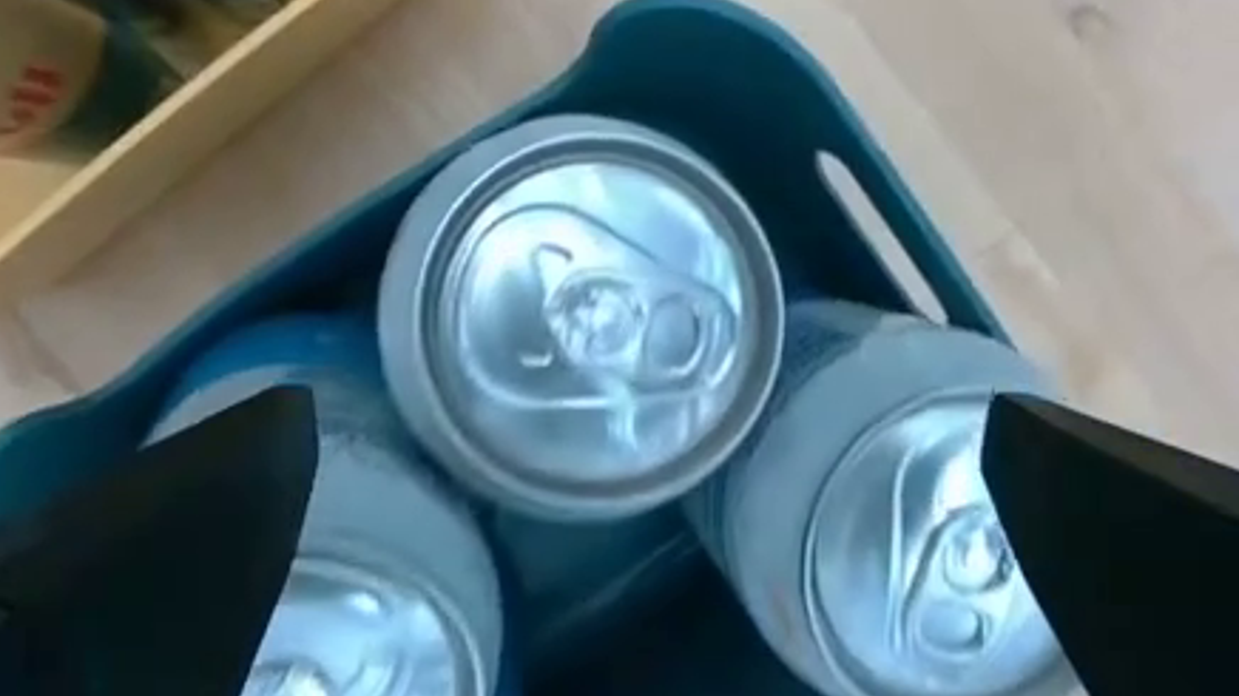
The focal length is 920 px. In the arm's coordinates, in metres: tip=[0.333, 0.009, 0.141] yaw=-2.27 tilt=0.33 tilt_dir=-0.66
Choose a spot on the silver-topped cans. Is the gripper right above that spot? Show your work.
Silver-topped cans: pixel (583, 319)
Going straight down, the gripper lands at: (635, 381)
Offset right in the image: about -0.008 m
Offset up in the image: about 0.009 m
Image right, in the arm's axes = (cos(yaw), sin(yaw)) = (cos(-2.27), sin(-2.27)) = (-0.644, -0.765)
Image up, in the arm's axes = (-sin(yaw), cos(yaw)) = (0.765, -0.644)
Move = offset right * image right + offset up * image up = -0.008 * (-0.644, -0.765) + 0.009 * (0.765, -0.644) = (0.012, 0.000) m
New position = tip + move = (0.333, 0.009) + (0.012, 0.000) = (0.345, 0.009) m
Distance to move = sqrt(0.012^2 + 0.000^2) = 0.012 m
Lined up (within 0.02 m)? 0.012 < 0.02, so yes
